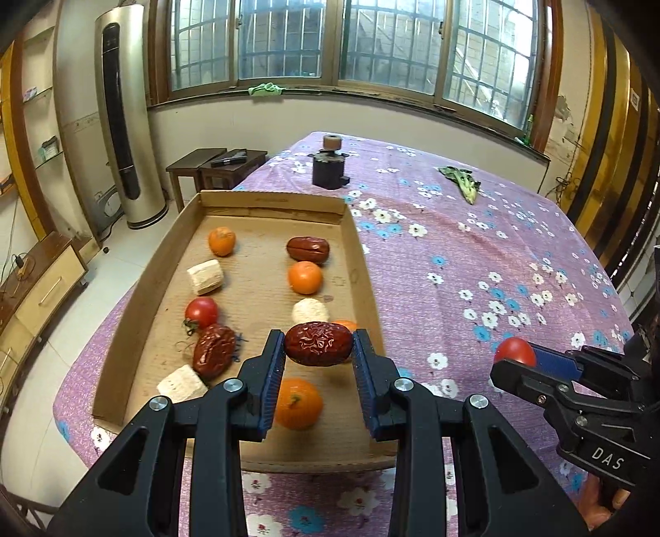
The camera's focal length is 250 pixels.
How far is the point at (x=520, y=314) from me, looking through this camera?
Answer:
approx. 24.4 centimetres
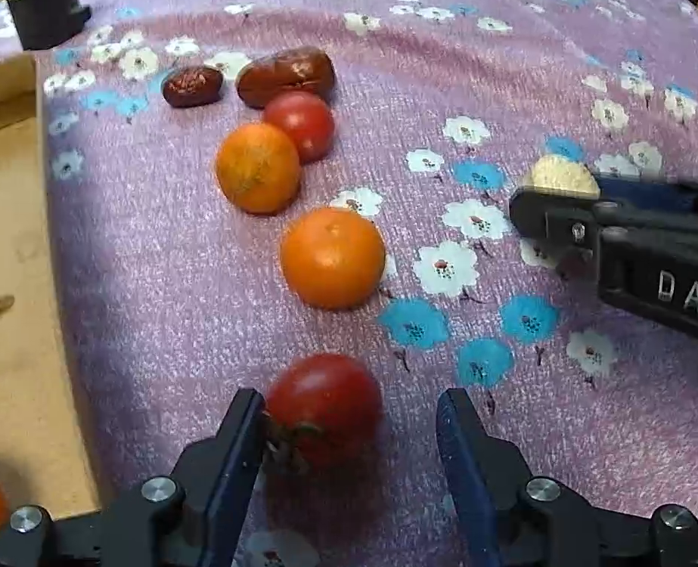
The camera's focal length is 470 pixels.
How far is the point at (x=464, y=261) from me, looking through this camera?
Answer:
approx. 16.6 centimetres
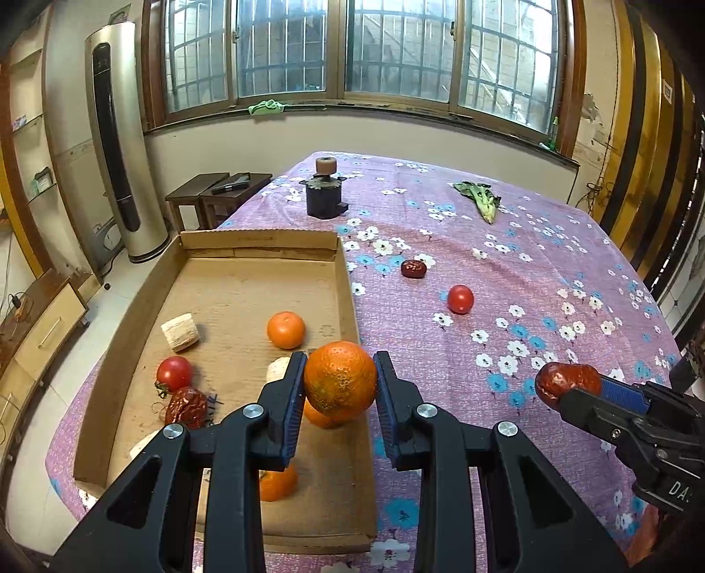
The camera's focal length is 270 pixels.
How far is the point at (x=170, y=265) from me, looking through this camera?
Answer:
approx. 27.3 centimetres
